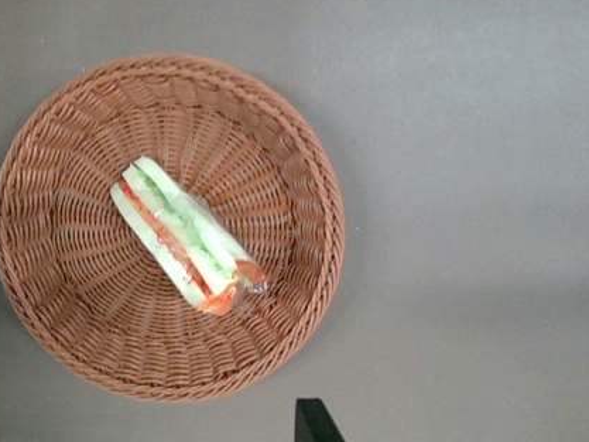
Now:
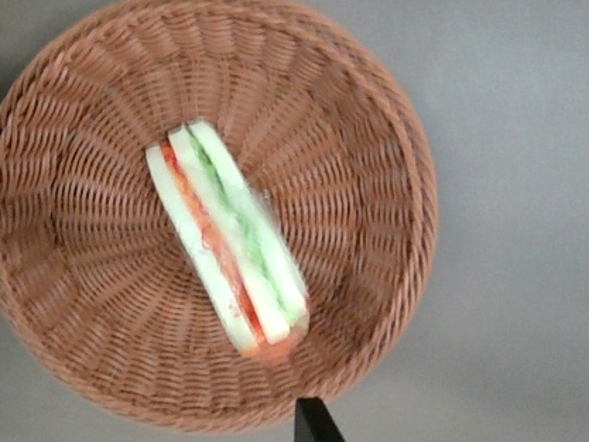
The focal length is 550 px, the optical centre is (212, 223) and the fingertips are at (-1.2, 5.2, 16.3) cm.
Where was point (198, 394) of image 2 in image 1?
[202, 368]
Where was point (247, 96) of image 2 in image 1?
[174, 128]
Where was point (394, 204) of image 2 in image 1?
[304, 178]
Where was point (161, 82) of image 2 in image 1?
[109, 136]
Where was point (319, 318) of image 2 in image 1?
[282, 283]
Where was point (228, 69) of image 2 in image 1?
[154, 113]
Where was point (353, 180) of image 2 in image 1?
[274, 168]
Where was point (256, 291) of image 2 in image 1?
[200, 263]
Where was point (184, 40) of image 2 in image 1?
[114, 101]
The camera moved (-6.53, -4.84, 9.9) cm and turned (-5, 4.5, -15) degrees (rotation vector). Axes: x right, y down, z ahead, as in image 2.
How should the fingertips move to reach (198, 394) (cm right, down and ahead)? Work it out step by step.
In image 1: (202, 368)
Lens distortion: small
Without the rotation = (202, 368) rotated by (5, -4.5, 15) degrees = (129, 306)
Disparity in y = 306 - 394 = -88 px
Pixels from centre = 306 - 223 = 83 px
Depth = (focal length · move down - pixels from centre · move ahead) / disparity = (550 · (-4.84) - 83 · 9.9) / (-88) = (-2662 - 821.7) / (-88) = -3483.7 / (-88) = 39.6 cm
Right of the camera = (x - centre x) · depth / focal length = (198 - 212) · 39.6 / 550 = -1.0 cm
Down from the camera = (y - centre y) · depth / focal length = (394 - 223) · 39.6 / 550 = 12.3 cm
Offset = (right, down, depth) - fingertips = (-1.0, 12.3, 39.6) - (-1.2, 5.2, 16.3) = (0.2, 7.1, 23.3) cm
If I closed now, would that point be between the fingertips? no
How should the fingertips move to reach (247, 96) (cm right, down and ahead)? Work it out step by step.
In image 1: (174, 128)
Lens distortion: small
Without the rotation = (174, 128) rotated by (5, -4.5, 15) degrees = (163, 65)
Disparity in x = 163 - 247 = -84 px
Pixels from centre = 163 - 212 = -49 px
Depth = (focal length · move right - pixels from centre · move ahead) / disparity = (550 · (-6.53) - (-49) · 9.9) / (-84) = (-3591.5 - (-485.1)) / (-84) = -3106.4 / (-84) = 37.0 cm
Right of the camera = (x - centre x) · depth / focal length = (247 - 212) · 37.0 / 550 = 2.4 cm
Down from the camera = (y - centre y) · depth / focal length = (96 - 223) · 37.0 / 550 = -8.5 cm
Offset = (right, down, depth) - fingertips = (2.4, -8.5, 37.0) - (-1.2, 5.2, 16.3) = (3.6, -13.7, 20.7) cm
If I closed now, would that point be between the fingertips? no
